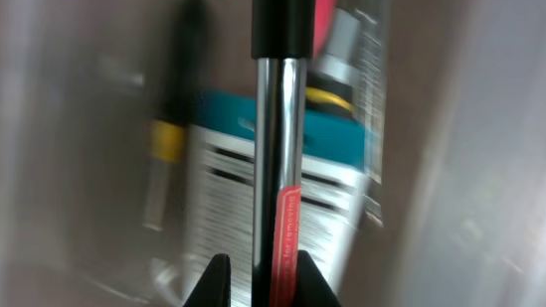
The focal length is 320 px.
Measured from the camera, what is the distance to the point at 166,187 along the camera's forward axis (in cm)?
21.8

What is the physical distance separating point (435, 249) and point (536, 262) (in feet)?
0.160

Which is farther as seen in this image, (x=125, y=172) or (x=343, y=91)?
(x=125, y=172)

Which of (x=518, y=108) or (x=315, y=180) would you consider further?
(x=518, y=108)

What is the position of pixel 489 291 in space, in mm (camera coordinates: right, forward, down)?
(117, 174, 75)

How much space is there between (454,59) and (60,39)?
0.263 m

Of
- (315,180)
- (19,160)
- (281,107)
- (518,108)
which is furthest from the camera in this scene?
(19,160)

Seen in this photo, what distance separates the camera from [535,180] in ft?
0.541

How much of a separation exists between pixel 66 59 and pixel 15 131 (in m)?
0.074

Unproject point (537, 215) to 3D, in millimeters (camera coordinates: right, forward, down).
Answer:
(137, 166, 32)

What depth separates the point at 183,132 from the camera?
0.213 m

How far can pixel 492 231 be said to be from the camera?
171mm

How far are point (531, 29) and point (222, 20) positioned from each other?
6.61 inches

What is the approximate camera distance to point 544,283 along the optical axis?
0.547ft

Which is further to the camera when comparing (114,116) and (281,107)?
(114,116)

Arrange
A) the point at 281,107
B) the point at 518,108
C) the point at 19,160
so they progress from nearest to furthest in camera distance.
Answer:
the point at 281,107
the point at 518,108
the point at 19,160

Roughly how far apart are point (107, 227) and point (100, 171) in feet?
0.133

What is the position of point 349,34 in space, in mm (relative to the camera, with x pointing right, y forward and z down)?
(42, 178, -66)

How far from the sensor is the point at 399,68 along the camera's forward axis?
0.177 meters

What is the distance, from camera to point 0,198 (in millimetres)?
258

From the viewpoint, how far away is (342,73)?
177 millimetres

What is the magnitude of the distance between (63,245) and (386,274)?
0.767 ft

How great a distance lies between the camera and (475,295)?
175 mm
